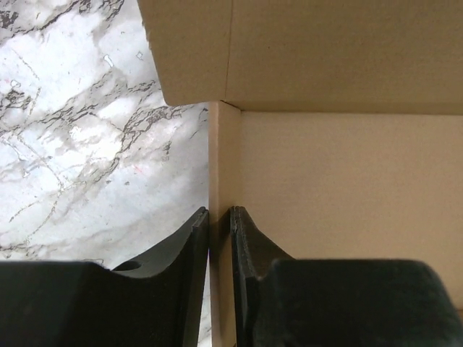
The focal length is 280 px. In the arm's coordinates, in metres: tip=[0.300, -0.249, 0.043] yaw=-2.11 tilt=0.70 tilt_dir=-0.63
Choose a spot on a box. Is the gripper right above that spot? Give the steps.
Box: pixel (335, 95)
Spot straight below the gripper: (220, 212)
Gap right in the picture ≈ 0.051 m
Gap up in the picture ≈ 0.057 m
Picture right, in the arm's axes = (cos(yaw), sin(yaw)) = (cos(-2.11), sin(-2.11)) = (-0.513, -0.858)
Picture up, in the arm's axes = (-sin(yaw), cos(yaw)) = (0.858, -0.513)
Move = gap right * picture right + gap up * picture up = 0.051 * (-0.513, -0.858) + 0.057 * (0.858, -0.513) = (0.023, -0.073) m
New position = tip + move = (0.300, -0.249) + (0.023, -0.073) = (0.323, -0.322) m
Length of the move = sqrt(0.023^2 + (-0.073)^2) = 0.077 m
Lined up (within 0.02 m)? 0.077 >= 0.02, so no
